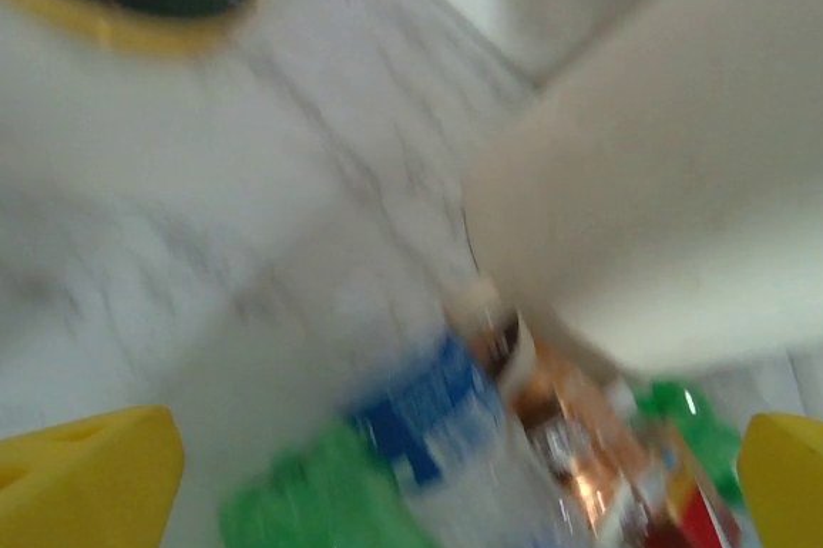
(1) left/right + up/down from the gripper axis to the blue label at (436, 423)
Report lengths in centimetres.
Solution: Left: 1.0 centimeters and down: 9.3 centimeters
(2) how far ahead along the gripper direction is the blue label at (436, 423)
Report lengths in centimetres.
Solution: About 9.5 centimeters
